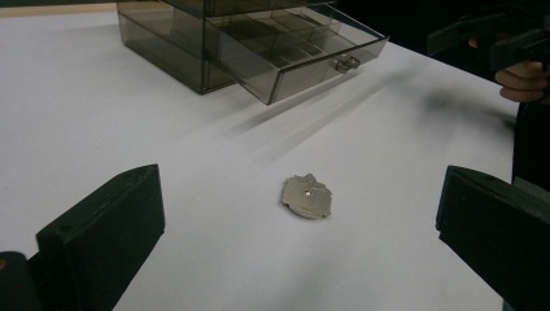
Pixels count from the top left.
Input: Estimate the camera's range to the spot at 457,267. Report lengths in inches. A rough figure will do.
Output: 7 in.
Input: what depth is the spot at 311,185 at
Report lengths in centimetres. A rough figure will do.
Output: 20 cm.
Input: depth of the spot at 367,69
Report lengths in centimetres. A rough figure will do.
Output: 41 cm.
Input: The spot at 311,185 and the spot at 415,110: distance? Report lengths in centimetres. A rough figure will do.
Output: 21 cm.
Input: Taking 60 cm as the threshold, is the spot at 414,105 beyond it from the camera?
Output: Nope.
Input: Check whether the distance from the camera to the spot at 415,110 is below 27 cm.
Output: Nope.
